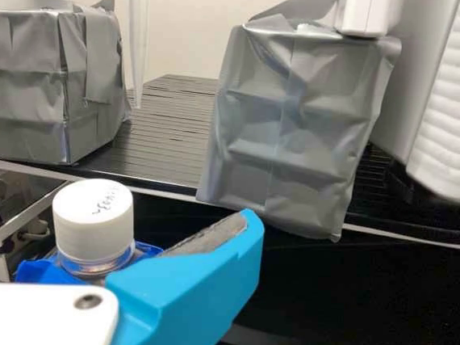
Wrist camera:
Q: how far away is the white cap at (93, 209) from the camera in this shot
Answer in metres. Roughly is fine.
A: ~0.17 m
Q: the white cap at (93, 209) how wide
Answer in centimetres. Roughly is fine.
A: ~4 cm
